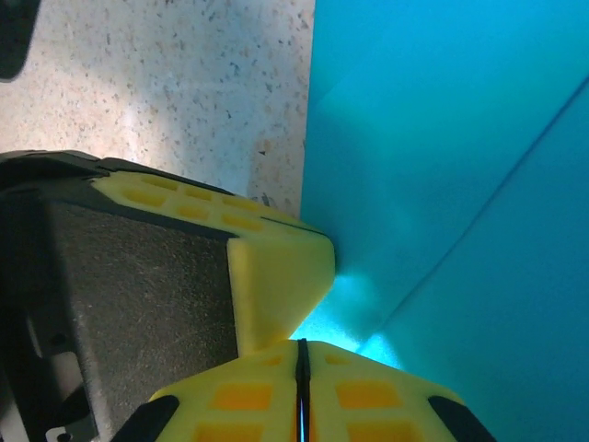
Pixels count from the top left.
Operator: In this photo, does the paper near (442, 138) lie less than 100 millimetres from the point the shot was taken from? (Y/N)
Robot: Y.
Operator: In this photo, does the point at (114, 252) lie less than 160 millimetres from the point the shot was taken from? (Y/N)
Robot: Y.
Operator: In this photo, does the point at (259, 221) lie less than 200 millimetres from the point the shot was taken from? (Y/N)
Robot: Y.
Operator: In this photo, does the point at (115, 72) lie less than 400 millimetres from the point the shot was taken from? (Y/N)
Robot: Y.
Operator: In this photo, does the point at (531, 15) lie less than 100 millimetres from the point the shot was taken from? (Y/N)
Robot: Y.
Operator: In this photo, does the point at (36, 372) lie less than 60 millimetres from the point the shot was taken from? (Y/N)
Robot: N.
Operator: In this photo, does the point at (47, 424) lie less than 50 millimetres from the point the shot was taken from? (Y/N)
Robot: N.
